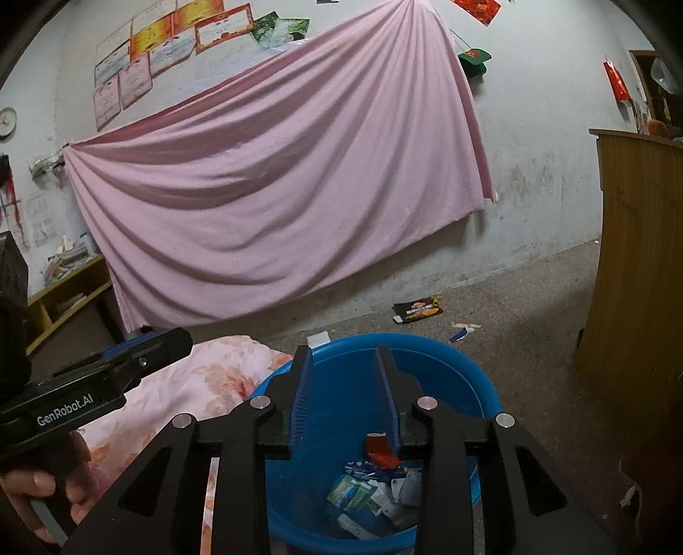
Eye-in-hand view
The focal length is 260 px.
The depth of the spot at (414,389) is nine centimetres.
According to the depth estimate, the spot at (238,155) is eighty-six centimetres from the camera.
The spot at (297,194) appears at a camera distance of ninety-four centimetres.
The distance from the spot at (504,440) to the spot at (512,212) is one hundred thirty-seven centimetres.
